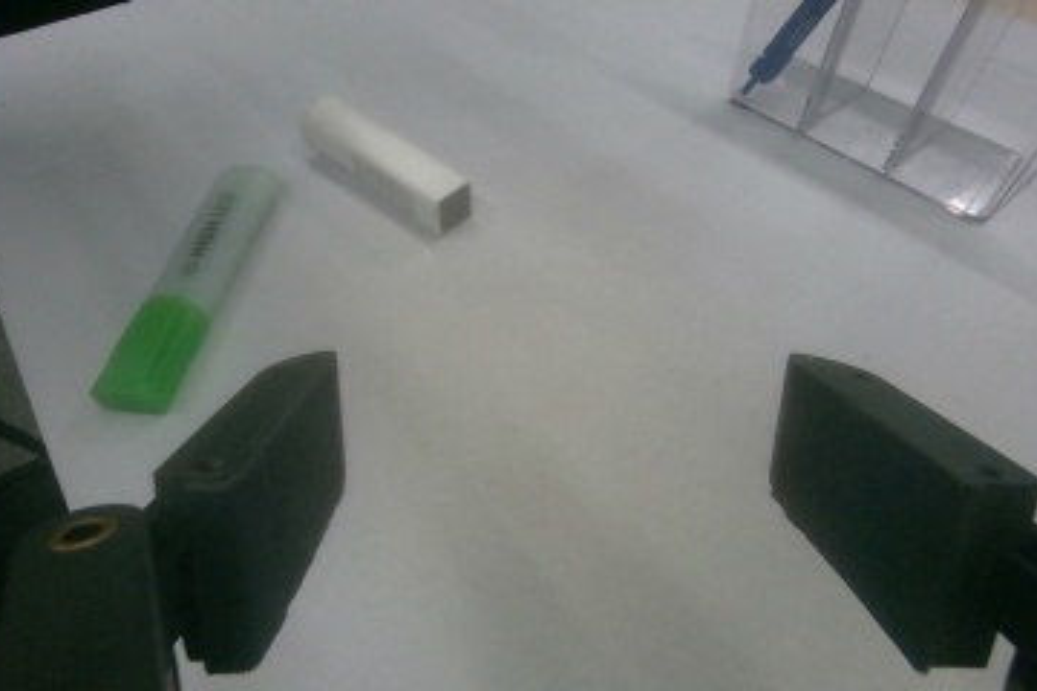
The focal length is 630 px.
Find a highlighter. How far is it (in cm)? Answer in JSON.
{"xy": [139, 381], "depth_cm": 20.5}
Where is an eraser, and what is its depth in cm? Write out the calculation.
Location: (422, 185)
Edge pixels: (371, 186), (403, 141)
Size in pixels = sqrt((403 - 371)^2 + (186 - 141)^2) = 55 px
Actual size: about 2.3 cm
Depth = focal length * actual size / size in pixels = 630 * 2.3 / 55 = 26.3 cm
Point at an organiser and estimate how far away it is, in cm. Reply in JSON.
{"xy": [940, 87], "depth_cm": 23.0}
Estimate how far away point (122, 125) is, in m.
0.316
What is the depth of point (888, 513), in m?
0.076
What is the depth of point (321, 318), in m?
0.233
